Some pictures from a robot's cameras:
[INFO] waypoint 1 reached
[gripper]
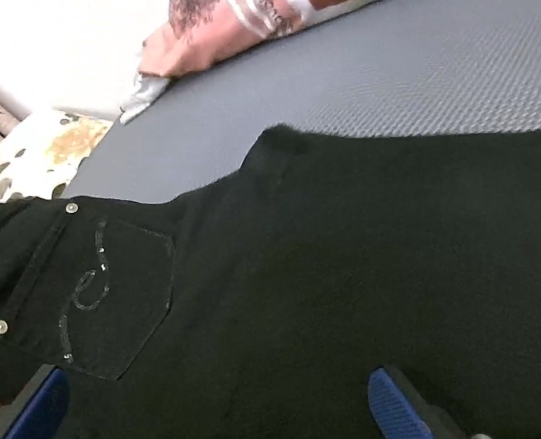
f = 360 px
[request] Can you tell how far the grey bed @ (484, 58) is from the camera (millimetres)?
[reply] Roughly 202 millimeters from the viewpoint.
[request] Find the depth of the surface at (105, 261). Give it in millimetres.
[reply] I'd estimate 238 millimeters.
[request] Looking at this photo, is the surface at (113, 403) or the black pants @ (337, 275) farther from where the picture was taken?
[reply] It would be the surface at (113, 403).
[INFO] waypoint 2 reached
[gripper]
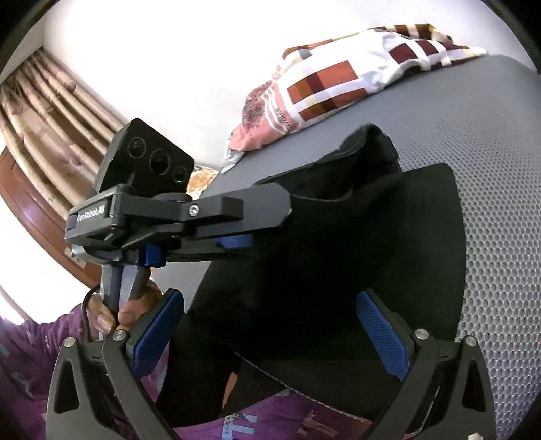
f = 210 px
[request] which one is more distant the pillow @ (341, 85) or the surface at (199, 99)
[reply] The surface at (199, 99) is farther.
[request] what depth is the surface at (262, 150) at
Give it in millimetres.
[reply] Maybe 630 millimeters.
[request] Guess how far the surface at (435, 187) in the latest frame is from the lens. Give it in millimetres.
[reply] The depth is 122 millimeters.
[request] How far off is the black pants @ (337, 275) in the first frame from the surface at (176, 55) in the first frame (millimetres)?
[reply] Close to 486 millimeters.
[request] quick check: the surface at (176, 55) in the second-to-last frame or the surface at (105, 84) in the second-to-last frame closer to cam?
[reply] The surface at (176, 55) in the second-to-last frame is nearer the lens.
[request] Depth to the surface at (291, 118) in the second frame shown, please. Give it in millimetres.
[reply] It's about 452 millimeters away.
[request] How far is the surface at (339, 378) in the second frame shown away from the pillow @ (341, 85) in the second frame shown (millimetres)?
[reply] That's roughly 476 millimeters.
